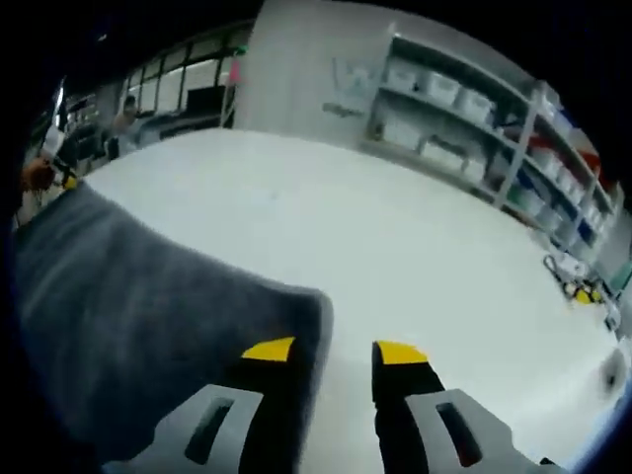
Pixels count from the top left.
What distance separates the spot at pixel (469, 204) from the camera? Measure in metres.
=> Approximately 0.58 m
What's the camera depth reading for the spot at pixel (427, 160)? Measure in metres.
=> Approximately 2.02 m
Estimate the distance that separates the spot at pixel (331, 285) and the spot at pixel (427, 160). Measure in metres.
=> Approximately 2.35 m
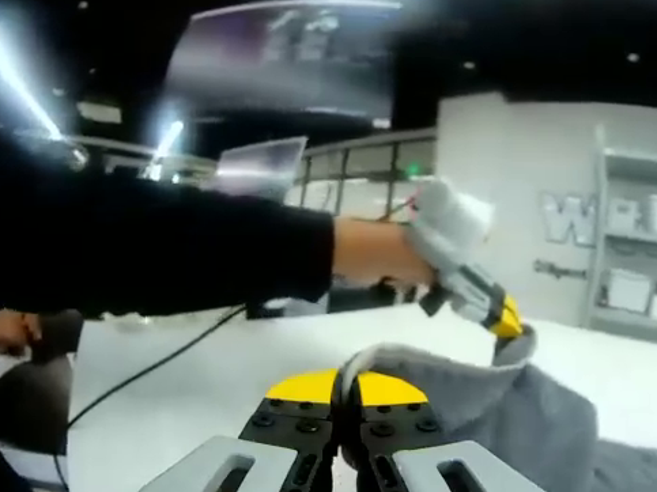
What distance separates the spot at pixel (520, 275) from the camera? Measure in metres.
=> Approximately 2.57 m
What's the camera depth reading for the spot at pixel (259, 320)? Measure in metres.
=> Approximately 0.58 m
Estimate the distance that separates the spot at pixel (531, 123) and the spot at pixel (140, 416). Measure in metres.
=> Approximately 3.67 m
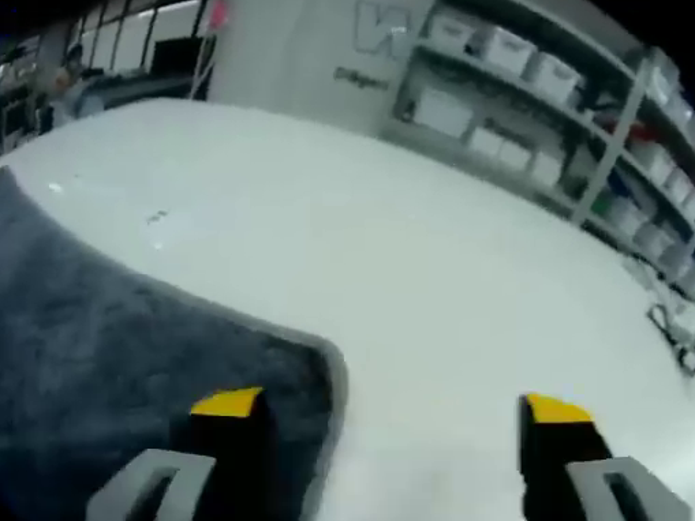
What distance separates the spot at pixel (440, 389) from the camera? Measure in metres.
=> Approximately 0.16 m
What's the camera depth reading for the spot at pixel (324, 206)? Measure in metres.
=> Approximately 0.31 m
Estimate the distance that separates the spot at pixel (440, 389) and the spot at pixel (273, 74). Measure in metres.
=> Approximately 3.18 m
